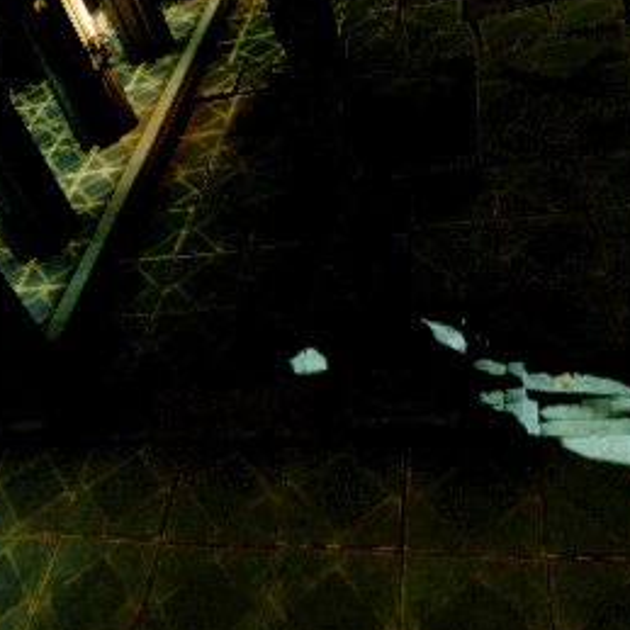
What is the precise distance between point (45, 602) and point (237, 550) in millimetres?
1839

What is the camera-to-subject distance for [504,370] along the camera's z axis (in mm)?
8102

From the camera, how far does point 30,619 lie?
710 cm

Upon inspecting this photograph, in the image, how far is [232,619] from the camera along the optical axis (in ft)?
22.0

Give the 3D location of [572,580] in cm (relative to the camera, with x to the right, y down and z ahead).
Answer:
(188, 194, 630)

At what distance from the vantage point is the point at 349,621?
6.46 metres

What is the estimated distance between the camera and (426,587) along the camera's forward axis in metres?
6.50

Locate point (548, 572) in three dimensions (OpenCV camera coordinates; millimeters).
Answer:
(1729, 1915, 6377)

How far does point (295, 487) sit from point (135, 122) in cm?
888

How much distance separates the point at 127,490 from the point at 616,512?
4.36 m

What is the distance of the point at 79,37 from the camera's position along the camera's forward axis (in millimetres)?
12381

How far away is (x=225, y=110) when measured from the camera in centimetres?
1416

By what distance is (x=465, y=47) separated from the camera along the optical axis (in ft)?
43.9

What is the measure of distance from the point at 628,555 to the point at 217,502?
3.44 m

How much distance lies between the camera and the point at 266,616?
6.63 metres

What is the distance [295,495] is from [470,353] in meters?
2.80

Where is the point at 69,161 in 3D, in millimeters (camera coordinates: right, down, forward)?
(-4533, -2830, 13673)
